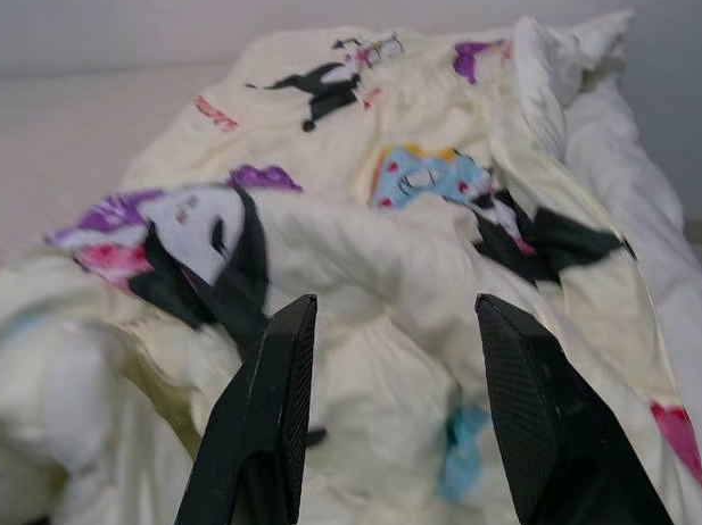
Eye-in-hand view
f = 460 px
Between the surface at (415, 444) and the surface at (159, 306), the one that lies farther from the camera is the surface at (159, 306).
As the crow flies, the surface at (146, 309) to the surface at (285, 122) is 32.3 centimetres.
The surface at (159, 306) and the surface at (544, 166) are 28.3 centimetres apart.
